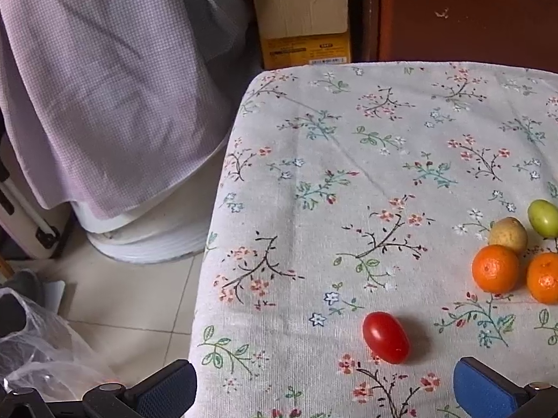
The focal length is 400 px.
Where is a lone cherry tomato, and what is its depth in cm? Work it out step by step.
Pixel: (385, 337)
Edges: (369, 313), (403, 363)
Apparent span = sqrt((403 - 369)^2 + (363 - 313)^2) = 60 px
Actual span: about 3.1 cm
Distance = focal length * actual span / apparent span = 400 * 3.1 / 60 = 20.7 cm
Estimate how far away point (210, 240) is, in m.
0.271
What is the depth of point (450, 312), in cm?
22.5
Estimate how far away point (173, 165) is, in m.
0.533
